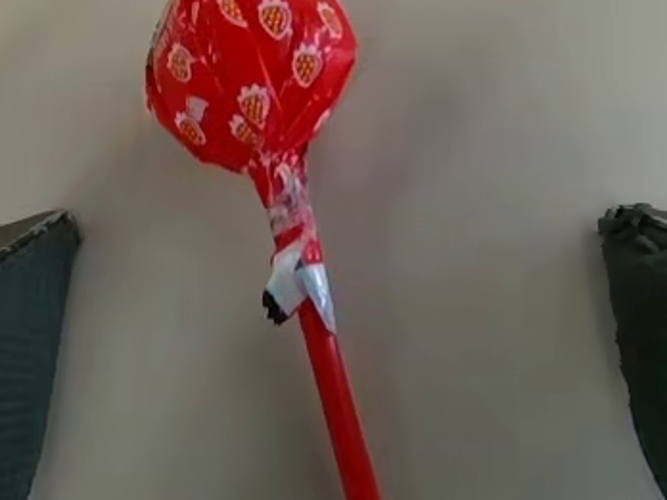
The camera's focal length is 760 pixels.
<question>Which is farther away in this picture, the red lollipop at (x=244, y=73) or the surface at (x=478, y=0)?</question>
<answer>I think the surface at (x=478, y=0).</answer>
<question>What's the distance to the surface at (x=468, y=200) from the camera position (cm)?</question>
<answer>It's roughly 10.8 cm from the lens.</answer>
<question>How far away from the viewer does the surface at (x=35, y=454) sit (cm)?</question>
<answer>8.3 cm.</answer>
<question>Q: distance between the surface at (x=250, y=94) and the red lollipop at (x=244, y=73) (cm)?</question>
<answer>I get 0.3 cm.</answer>
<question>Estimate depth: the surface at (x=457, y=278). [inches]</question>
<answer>Approximately 4.0 in.</answer>
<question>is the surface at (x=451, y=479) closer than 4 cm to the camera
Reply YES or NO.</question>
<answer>NO.</answer>
